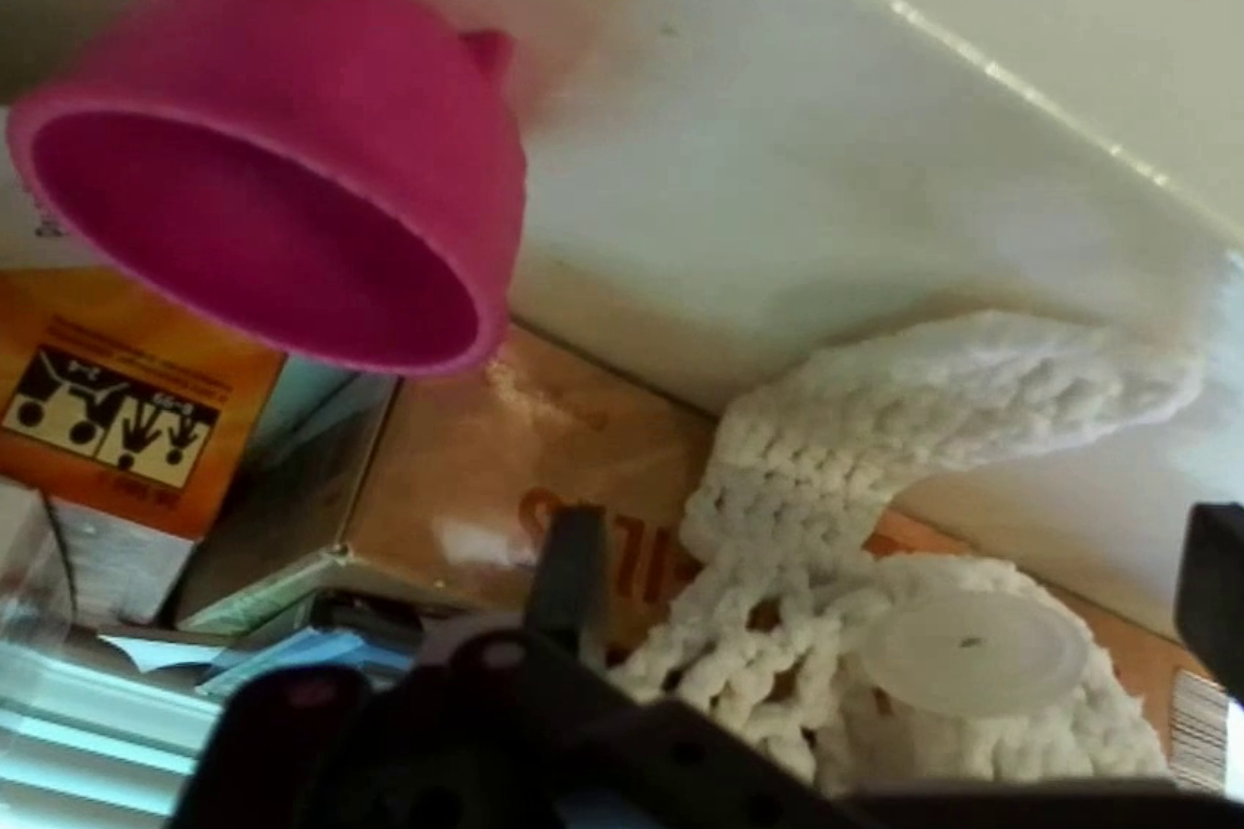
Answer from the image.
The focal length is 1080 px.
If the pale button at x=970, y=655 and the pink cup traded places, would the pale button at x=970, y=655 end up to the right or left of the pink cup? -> left
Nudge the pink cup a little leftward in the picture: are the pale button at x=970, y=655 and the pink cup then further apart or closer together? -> further apart
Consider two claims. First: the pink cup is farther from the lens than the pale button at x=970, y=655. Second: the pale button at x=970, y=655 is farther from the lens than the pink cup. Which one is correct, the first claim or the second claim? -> the second claim
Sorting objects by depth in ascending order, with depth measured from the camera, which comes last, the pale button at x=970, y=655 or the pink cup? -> the pale button
